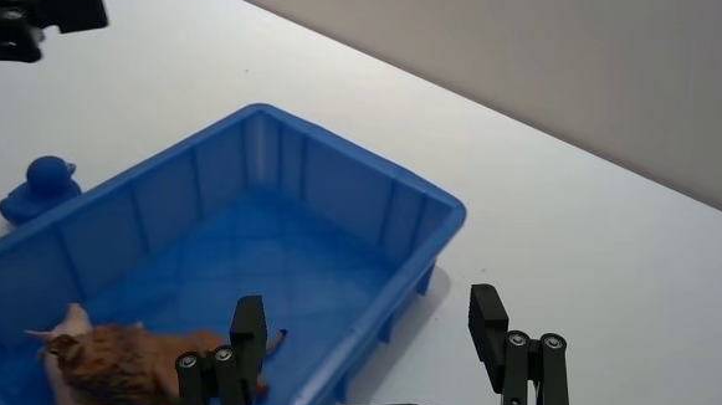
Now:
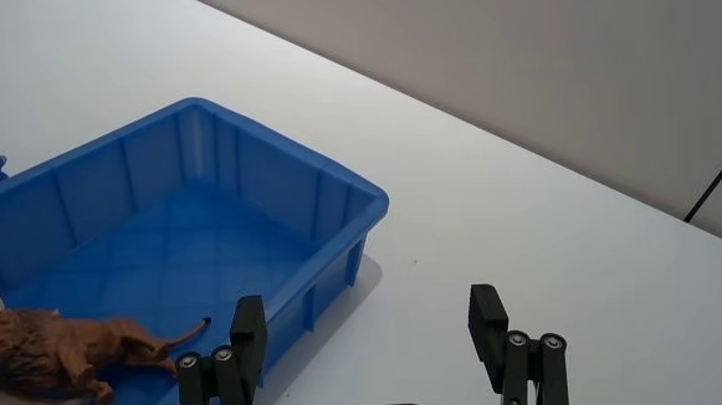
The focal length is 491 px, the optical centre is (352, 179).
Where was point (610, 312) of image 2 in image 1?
[693, 326]
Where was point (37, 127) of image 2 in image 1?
[99, 132]
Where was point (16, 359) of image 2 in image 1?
[115, 377]
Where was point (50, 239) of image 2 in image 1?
[126, 248]
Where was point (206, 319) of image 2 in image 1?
[283, 332]
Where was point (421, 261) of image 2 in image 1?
[491, 270]
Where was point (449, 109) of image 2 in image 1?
[504, 110]
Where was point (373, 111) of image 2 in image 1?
[428, 112]
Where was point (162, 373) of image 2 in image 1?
hidden
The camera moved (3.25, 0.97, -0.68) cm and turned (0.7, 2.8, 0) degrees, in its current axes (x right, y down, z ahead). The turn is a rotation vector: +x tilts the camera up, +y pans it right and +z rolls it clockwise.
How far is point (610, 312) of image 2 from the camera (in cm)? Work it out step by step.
In image 1: (693, 326)
Lens distortion: small
Without the rotation = (693, 326) rotated by (-0.7, -2.8, 0) degrees = (660, 328)
Disparity in x = 660 - 610 = 50 px
Pixels from centre = 660 - 352 = 308 px
Depth = (focal length * move right - pixels from centre * move ahead) / disparity = (491 * 3.25 - 308 * (-0.68)) / 50 = (1595.75 - (-209.44)) / 50 = 1805.19 / 50 = 36.1 cm
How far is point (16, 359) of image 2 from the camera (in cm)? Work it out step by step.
In image 1: (115, 377)
Lens distortion: small
Without the rotation = (115, 377) rotated by (-0.7, -2.8, 0) degrees = (83, 389)
Disparity in x = 83 - 16 = 67 px
Pixels from centre = 83 - 352 = -269 px
Depth = (focal length * move right - pixels from centre * move ahead) / disparity = (491 * 3.25 - (-269) * (-0.68)) / 67 = (1595.75 - 182.92) / 67 = 1412.83 / 67 = 21.1 cm
